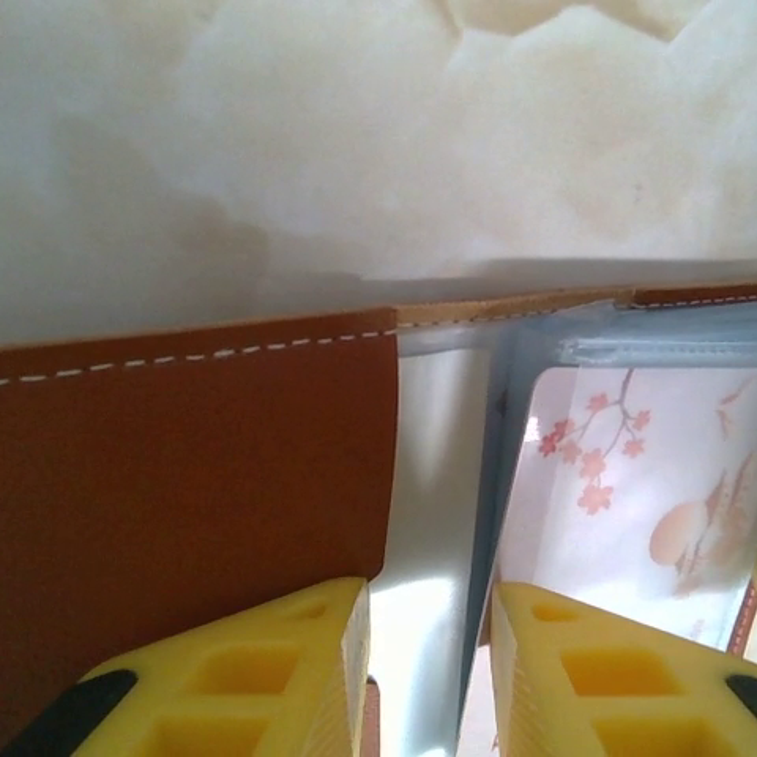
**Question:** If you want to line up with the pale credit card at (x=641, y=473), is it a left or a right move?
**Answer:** Right.

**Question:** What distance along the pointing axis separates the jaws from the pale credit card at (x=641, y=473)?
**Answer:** 13 mm.

